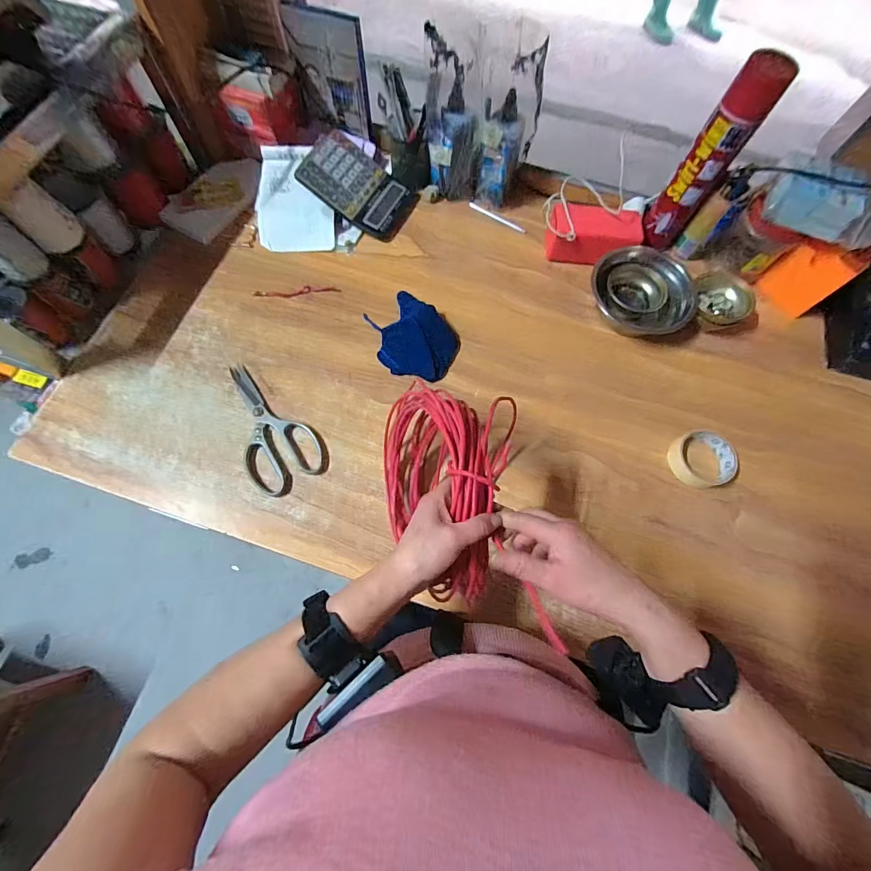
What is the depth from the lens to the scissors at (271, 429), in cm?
60.0
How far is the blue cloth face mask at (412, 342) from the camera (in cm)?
64.5
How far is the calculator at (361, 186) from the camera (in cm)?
72.5
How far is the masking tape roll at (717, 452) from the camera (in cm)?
59.3
